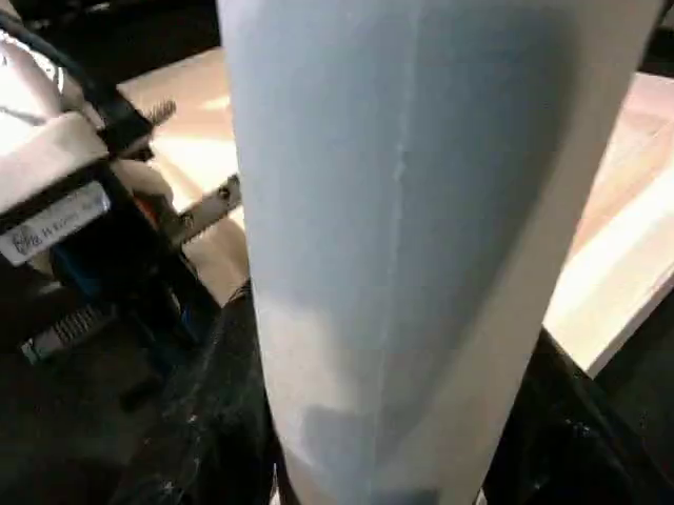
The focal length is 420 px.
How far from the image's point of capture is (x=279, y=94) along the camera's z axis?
0.045 m

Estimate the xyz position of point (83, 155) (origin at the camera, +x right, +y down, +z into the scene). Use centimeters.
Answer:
(-8.3, -3.3, 13.8)

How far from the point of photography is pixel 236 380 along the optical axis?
6.9 centimetres

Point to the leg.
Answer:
(411, 242)

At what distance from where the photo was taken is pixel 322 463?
0.069 meters

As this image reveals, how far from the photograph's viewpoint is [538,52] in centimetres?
4.0

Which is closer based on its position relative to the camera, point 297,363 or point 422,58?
point 422,58

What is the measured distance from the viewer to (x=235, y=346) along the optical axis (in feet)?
0.245

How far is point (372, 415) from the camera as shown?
0.061 metres

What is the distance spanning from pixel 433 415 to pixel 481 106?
44mm

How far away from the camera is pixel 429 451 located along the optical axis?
66mm

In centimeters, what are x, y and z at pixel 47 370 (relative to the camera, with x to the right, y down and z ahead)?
(-16.2, 6.7, 23.6)

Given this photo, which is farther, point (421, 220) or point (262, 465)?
point (262, 465)

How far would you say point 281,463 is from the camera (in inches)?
2.99

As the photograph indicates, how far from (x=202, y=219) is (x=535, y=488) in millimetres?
202

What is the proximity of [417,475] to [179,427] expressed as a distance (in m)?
0.039

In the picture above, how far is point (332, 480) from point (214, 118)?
0.433m

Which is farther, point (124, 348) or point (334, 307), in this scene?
point (124, 348)
